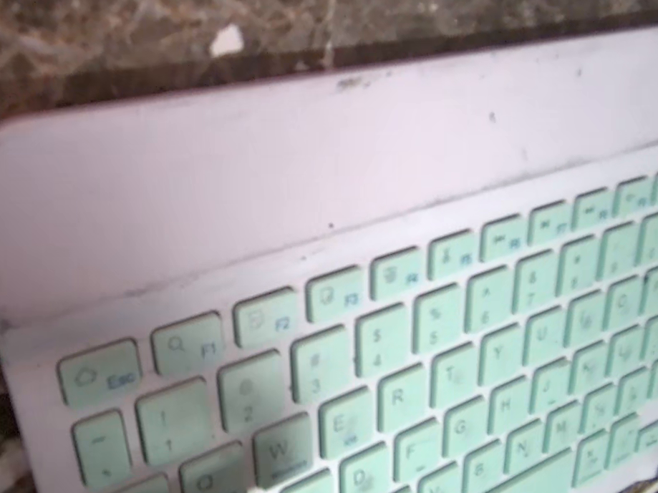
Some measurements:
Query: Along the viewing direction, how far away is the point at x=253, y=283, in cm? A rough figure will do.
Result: Approximately 9cm.
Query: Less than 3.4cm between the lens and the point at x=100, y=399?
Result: no
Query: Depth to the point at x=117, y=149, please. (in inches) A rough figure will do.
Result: About 3in from the camera.
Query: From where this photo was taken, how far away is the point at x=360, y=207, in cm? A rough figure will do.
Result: Around 10cm.
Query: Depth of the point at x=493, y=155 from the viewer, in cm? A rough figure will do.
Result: Estimated at 12cm.
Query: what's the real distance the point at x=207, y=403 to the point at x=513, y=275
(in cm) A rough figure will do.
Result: I get 8cm.
